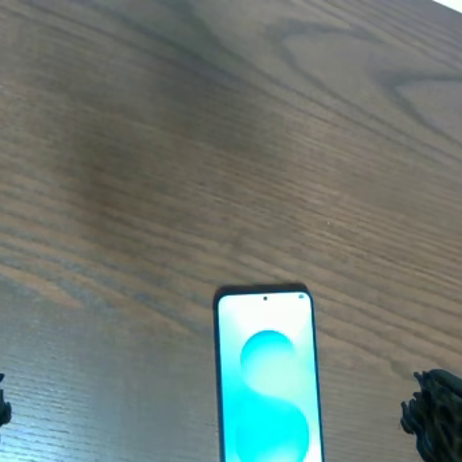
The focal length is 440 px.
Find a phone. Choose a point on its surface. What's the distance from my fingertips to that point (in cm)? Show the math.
Where the fingertips would meet: at (197, 396), depth ≈ 9.5 cm
Phone: at (269, 398), depth ≈ 30.7 cm
Forward = object depth - fingertip depth = 30.7 - 9.5 = 21.2 cm
Right of the fingertips ≈ 4.8 cm
Down from the fingertips ≈ 7.6 cm
Straight-line distance = √(forward² + right² + down²) = √(21.2² + 4.8² + 7.6²) = 23.0 cm
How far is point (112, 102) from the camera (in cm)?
32.2
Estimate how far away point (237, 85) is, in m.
0.349
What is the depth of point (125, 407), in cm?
29.3
